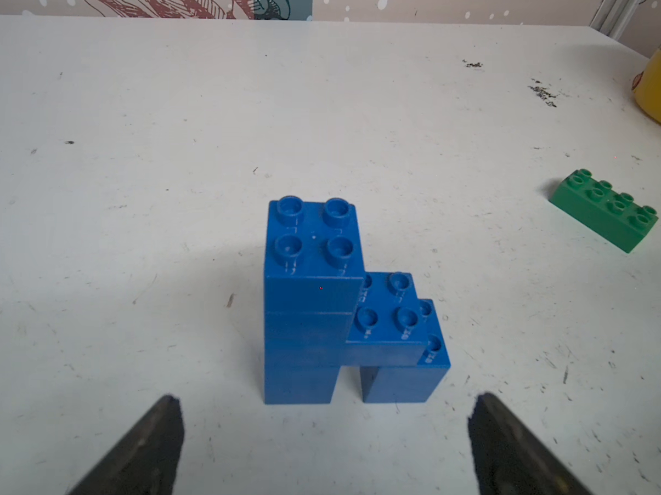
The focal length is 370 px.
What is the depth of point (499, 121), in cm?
39.2
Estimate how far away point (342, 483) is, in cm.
15.7
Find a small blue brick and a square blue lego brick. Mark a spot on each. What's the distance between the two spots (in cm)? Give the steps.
Small blue brick: pixel (292, 383), depth ≈ 16.1 cm
Square blue lego brick: pixel (314, 255), depth ≈ 11.8 cm
Gap in the image plane ≈ 5.9 cm
Depth gap = 16.1 − 11.8 = 4.3 cm
Distance = √(gap in the image plane² + depth gap²) = √(5.9² + 4.3²) = 7.3 cm
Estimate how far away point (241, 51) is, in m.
0.441
